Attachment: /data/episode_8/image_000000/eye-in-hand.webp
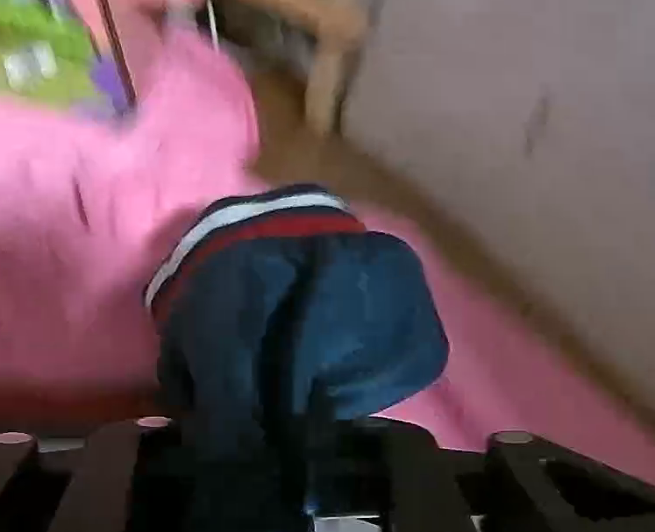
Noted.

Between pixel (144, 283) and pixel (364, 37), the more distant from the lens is pixel (364, 37).
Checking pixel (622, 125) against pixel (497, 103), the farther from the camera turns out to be pixel (497, 103).
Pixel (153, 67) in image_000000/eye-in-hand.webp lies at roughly 13 in from the camera.
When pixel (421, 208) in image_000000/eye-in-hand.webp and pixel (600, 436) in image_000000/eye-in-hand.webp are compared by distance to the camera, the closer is pixel (600, 436) in image_000000/eye-in-hand.webp.
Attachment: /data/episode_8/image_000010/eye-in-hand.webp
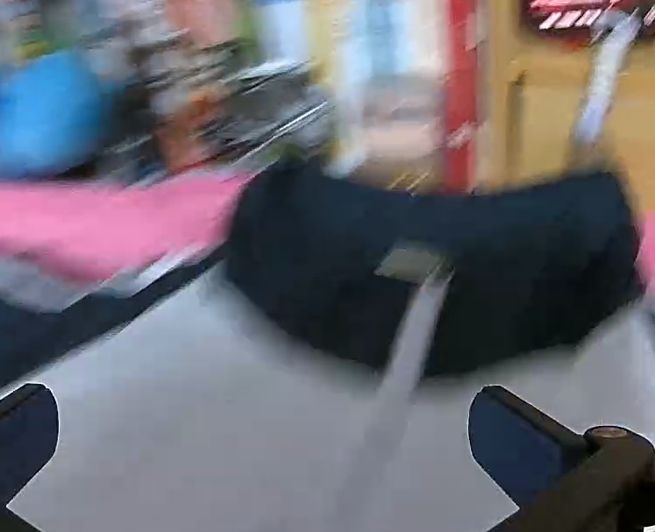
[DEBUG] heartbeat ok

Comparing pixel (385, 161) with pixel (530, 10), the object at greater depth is pixel (385, 161).
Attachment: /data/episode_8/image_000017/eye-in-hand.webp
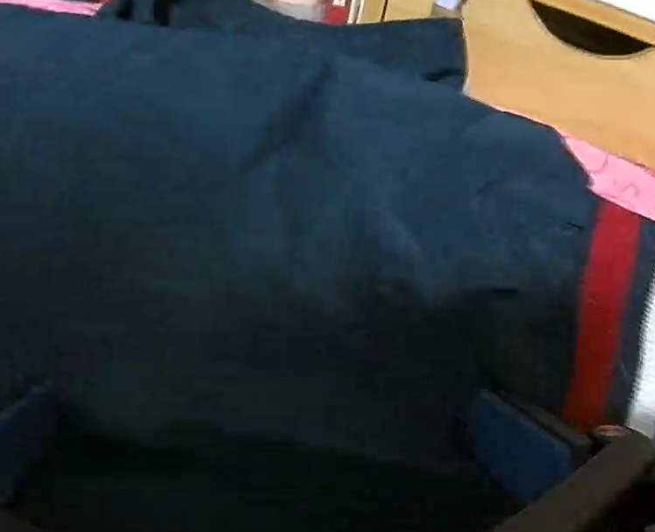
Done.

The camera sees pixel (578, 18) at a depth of 13 in.
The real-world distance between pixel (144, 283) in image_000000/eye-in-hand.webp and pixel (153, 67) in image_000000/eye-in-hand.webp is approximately 6 in.
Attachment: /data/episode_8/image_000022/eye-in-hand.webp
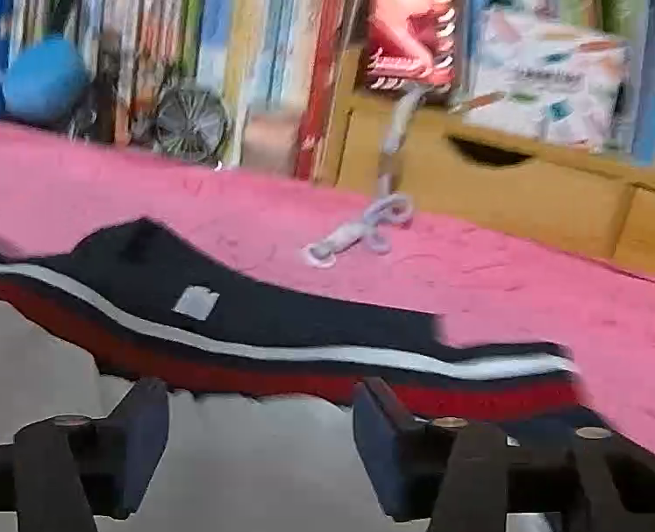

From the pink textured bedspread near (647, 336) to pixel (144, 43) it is 19 in.
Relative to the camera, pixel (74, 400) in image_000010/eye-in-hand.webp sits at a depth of 10 in.
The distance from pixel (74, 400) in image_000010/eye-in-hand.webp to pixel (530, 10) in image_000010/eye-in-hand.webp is 10 in.
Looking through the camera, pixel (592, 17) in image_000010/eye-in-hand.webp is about 11 in away.
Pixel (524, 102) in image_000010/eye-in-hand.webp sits 12 in from the camera.
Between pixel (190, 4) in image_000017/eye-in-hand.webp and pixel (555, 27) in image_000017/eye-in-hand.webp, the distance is 8 in.
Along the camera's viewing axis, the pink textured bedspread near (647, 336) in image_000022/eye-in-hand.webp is 16 in out.
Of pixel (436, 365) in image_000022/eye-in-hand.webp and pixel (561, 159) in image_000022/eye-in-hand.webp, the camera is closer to pixel (436, 365) in image_000022/eye-in-hand.webp.
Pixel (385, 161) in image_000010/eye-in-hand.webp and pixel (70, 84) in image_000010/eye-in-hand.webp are 7 in apart.
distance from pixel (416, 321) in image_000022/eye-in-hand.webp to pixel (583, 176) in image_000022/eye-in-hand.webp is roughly 10 in
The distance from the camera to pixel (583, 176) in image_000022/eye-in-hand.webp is 19 in.
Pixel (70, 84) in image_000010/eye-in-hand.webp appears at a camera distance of 13 in.
